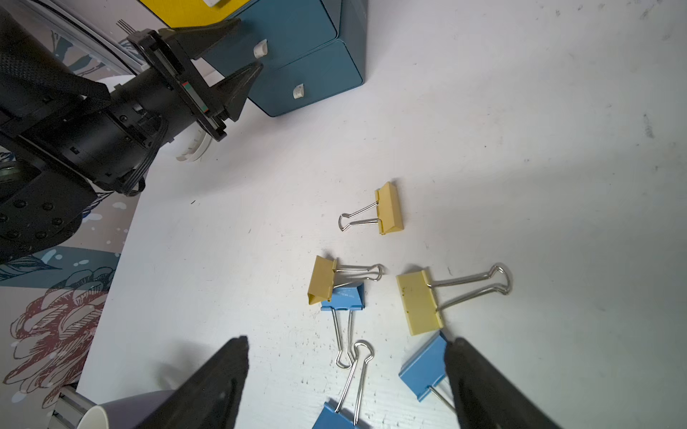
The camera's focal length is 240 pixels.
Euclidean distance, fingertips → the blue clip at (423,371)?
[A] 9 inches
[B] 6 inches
[B]

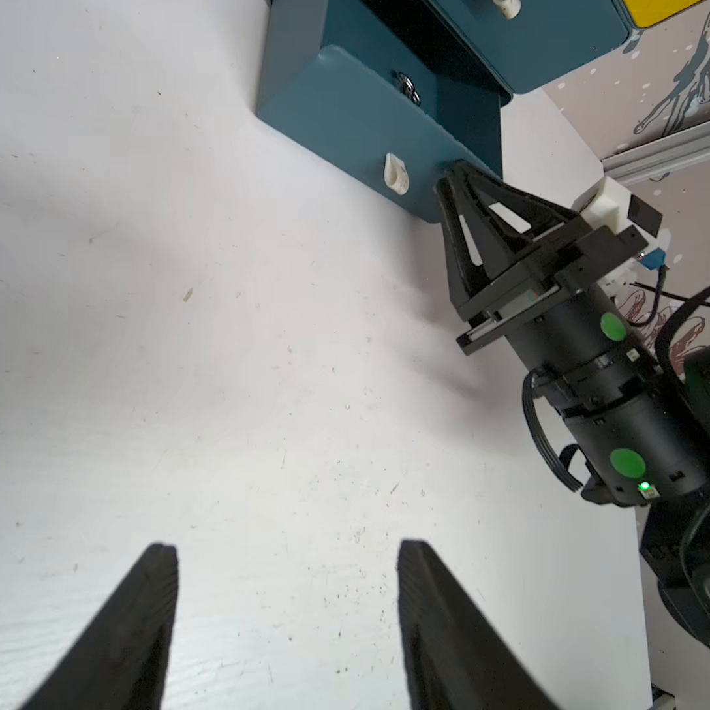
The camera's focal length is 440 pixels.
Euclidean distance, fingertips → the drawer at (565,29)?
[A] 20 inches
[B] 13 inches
[B]

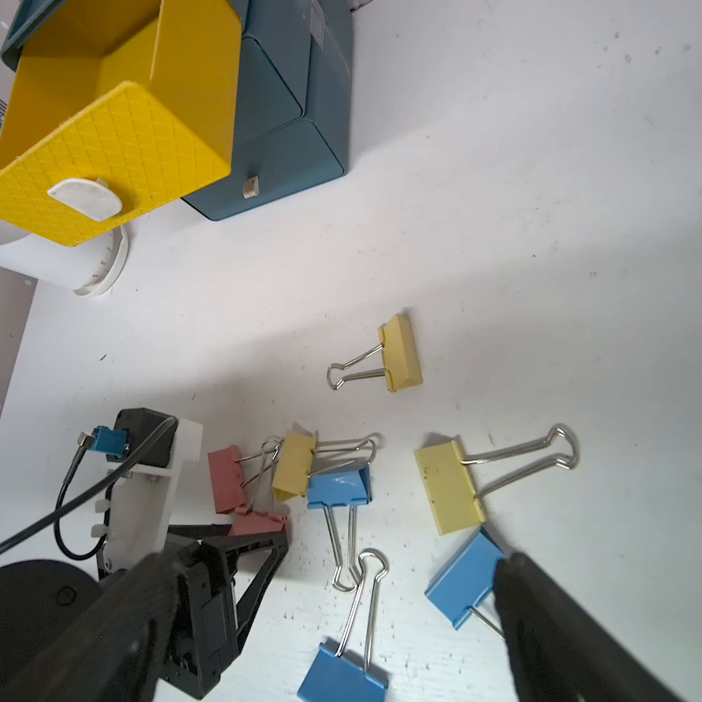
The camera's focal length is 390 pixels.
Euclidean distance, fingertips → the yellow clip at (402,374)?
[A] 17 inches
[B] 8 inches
[B]

